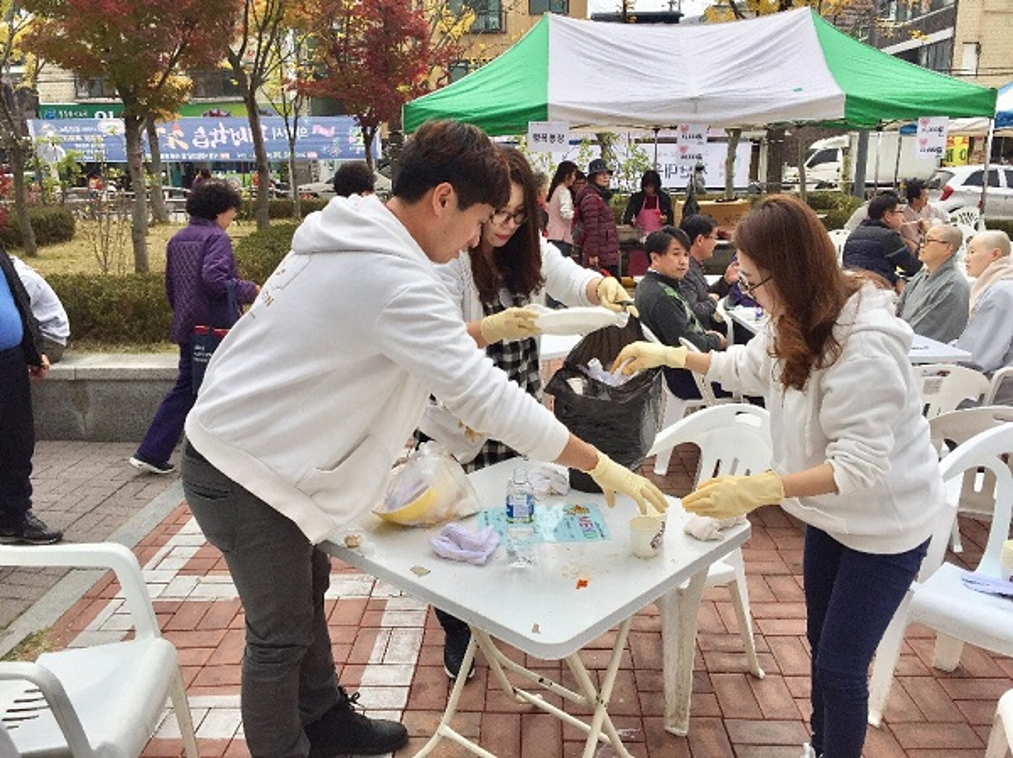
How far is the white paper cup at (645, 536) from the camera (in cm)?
193.3
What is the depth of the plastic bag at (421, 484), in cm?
211.9
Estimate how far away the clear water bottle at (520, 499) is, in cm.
213.3
